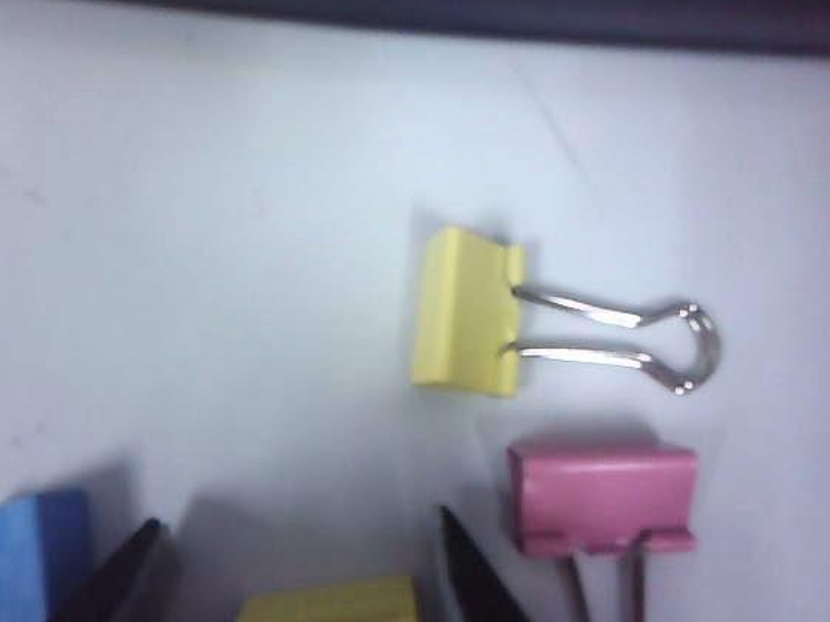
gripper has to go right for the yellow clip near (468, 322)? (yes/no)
Yes
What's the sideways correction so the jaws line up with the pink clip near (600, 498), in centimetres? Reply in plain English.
The left-right offset of the pink clip near (600, 498) with respect to the end effector is 4.1 cm right.
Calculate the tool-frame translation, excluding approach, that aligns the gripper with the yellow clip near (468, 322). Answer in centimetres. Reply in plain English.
The alignment correction needed for the yellow clip near (468, 322) in the gripper frame is 2.4 cm right and 2.4 cm up.
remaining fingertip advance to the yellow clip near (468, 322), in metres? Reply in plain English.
The fingertips would draw even with the yellow clip near (468, 322) after a forward move of 0.018 m.
